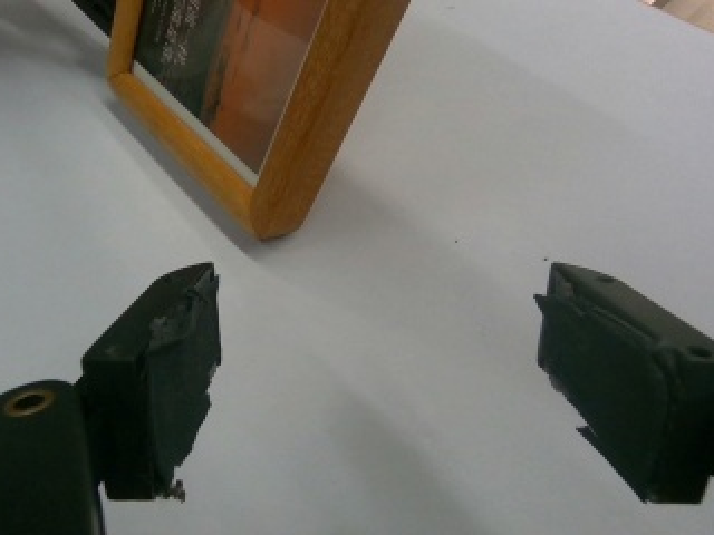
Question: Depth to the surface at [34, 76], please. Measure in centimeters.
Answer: 22.9 centimeters

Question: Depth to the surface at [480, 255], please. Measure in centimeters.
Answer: 19.5 centimeters

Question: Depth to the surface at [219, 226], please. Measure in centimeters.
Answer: 18.8 centimeters

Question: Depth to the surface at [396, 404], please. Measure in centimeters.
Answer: 15.5 centimeters

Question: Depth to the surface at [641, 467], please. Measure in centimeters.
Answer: 7.4 centimeters

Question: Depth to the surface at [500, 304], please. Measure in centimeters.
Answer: 18.2 centimeters

